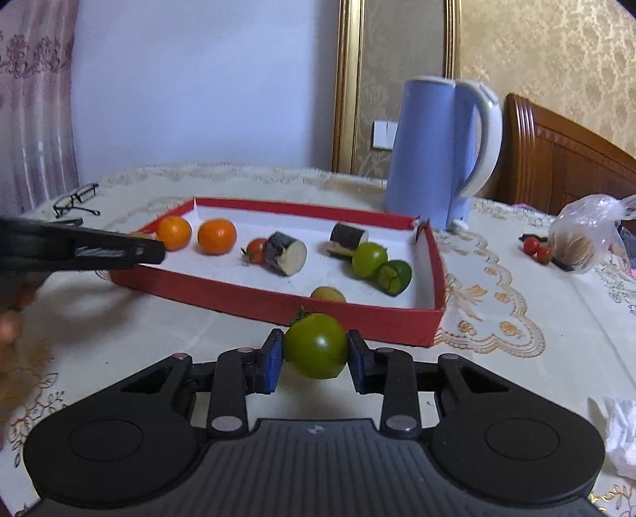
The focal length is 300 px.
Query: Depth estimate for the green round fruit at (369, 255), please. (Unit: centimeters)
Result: It's about 28.0 centimeters away.
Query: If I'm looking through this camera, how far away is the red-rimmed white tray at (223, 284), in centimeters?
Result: 21.5 centimeters.
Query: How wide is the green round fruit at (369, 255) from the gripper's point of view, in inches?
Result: Something like 1.4 inches.
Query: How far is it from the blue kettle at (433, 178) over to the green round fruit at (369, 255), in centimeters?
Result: Somewhere around 20.9 centimeters.
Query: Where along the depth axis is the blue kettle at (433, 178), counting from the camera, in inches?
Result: The depth is 15.8 inches.
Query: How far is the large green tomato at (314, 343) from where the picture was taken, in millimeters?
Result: Somewhere near 123 millimeters.
